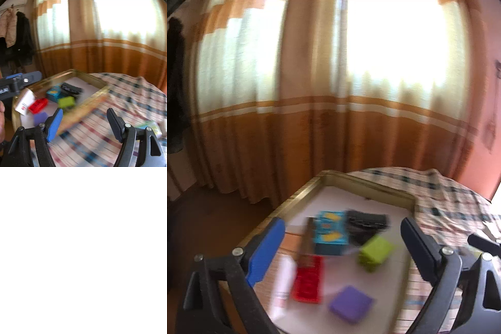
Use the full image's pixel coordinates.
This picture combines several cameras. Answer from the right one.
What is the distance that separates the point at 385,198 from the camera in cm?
29.9

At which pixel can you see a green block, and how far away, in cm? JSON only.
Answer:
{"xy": [376, 252], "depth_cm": 17.4}

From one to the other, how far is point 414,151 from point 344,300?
659 millimetres

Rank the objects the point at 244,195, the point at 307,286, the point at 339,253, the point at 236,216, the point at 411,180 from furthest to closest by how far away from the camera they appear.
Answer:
the point at 244,195
the point at 236,216
the point at 411,180
the point at 339,253
the point at 307,286

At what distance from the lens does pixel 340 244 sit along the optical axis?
0.19 meters

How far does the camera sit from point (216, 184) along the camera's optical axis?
1137 millimetres

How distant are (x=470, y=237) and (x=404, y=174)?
0.30 m

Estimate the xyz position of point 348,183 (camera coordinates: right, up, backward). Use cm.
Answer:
(3.1, -3.4, -32.8)

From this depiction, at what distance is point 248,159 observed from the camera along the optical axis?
35.87 inches

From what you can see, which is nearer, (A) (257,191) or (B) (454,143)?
(B) (454,143)

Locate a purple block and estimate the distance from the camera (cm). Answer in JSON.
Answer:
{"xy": [350, 303], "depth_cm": 12.0}

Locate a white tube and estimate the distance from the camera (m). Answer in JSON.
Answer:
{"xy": [282, 285], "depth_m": 0.116}

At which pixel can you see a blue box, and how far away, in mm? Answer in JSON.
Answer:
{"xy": [330, 231], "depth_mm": 205}

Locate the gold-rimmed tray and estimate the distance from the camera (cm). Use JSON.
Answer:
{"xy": [300, 195], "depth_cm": 26.5}

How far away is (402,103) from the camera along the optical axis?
0.59 m

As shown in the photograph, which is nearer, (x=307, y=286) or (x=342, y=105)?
(x=307, y=286)

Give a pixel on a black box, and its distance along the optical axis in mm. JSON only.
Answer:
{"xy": [367, 222], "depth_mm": 205}

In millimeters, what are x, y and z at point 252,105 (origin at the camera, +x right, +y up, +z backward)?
(-460, 352, -754)

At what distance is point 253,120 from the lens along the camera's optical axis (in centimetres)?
79.7

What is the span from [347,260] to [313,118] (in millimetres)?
636

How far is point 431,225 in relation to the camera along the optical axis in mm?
259

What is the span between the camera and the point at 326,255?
0.20 metres

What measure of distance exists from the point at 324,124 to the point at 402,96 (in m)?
0.38
